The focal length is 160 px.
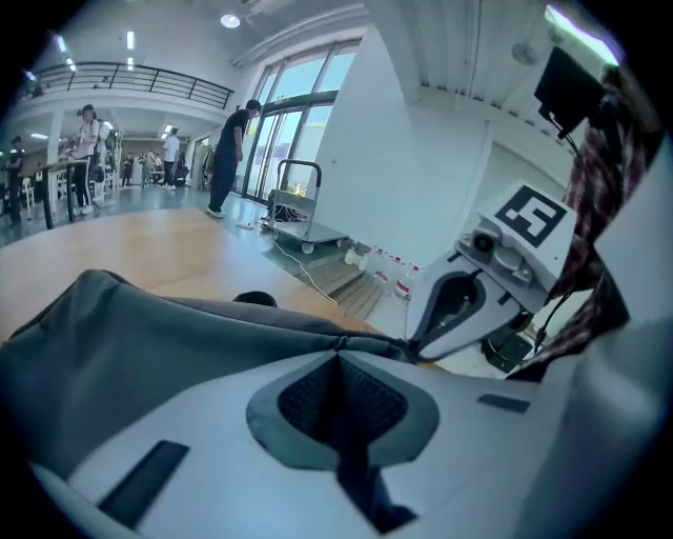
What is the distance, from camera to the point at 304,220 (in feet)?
7.919

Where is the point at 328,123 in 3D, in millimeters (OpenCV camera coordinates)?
(-101, -2455, 2065)

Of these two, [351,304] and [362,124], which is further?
[362,124]

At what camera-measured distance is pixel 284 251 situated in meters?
1.572

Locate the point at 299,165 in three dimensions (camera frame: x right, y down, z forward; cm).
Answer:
(-73.4, -218.6, 288.3)

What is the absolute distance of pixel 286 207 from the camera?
87.34 inches

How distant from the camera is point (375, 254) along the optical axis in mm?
2065

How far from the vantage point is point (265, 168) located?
3.334 metres

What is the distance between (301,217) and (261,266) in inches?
89.97

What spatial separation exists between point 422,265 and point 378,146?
5.824ft

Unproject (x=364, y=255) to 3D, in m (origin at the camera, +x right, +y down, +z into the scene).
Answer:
(0.399, -0.216, 2.100)

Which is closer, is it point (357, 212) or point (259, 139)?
point (357, 212)

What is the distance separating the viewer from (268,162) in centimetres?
325.3

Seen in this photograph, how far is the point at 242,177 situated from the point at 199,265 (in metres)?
4.998

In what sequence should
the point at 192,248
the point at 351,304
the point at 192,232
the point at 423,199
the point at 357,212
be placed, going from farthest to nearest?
the point at 357,212
the point at 423,199
the point at 351,304
the point at 192,232
the point at 192,248

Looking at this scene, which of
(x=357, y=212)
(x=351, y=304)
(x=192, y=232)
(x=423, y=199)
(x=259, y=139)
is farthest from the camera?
(x=259, y=139)

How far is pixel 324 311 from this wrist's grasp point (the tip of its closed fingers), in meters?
0.124

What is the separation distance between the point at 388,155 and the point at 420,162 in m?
0.441

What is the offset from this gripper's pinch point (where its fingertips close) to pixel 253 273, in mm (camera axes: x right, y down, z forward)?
(-148, -50, 147)

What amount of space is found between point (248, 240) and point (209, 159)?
4267 mm

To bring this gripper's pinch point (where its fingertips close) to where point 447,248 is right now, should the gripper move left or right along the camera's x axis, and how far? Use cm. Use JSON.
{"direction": "right", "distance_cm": 142.3}

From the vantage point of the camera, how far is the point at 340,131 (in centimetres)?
202.4

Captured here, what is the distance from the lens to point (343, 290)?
1586 mm

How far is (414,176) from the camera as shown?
1.737 m

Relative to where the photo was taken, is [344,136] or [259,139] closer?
[344,136]

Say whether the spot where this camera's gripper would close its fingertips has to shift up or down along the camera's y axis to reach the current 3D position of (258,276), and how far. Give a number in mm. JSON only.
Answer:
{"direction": "up", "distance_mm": 45}

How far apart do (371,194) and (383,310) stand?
1.570m
